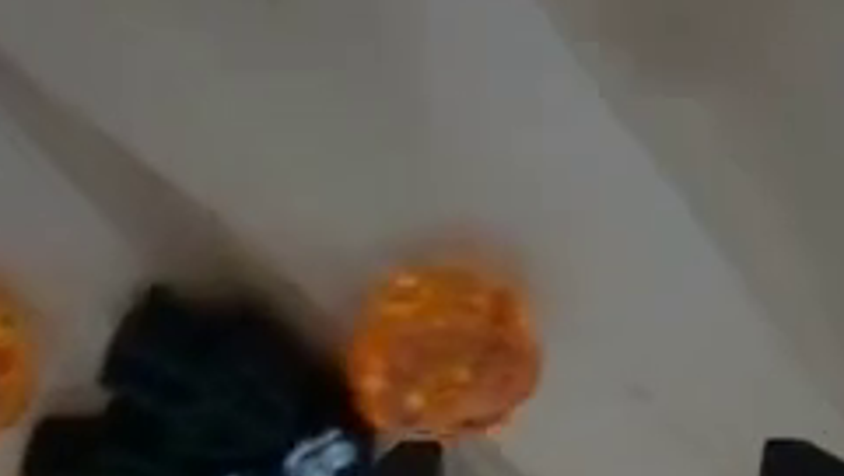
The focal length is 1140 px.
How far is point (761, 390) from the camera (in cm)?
14.9
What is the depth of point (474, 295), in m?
0.133
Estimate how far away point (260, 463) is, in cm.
13.7
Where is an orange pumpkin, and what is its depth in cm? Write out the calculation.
Location: (439, 351)
Edge pixels: (343, 374), (533, 327)
Span in the image = √((533 − 343)² + (374 − 327)²) = 196 px
Physical span ≈ 2.3 cm
Distance = focal length × physical span ÷ span in the image = 1140 × 2.3 ÷ 196 = 13.4 cm
